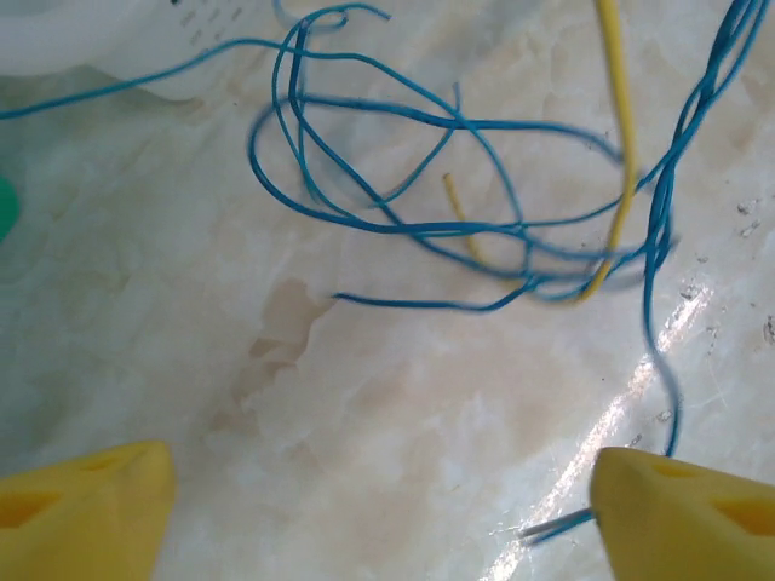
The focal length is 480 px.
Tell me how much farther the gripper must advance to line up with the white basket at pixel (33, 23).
5.8 cm.
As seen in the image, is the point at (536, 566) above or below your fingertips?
Below.
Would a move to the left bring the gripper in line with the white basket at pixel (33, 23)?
Yes.
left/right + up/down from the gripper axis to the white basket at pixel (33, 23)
Left by 8.3 cm / up by 8.0 cm.
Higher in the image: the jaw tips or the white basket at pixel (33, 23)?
The white basket at pixel (33, 23).
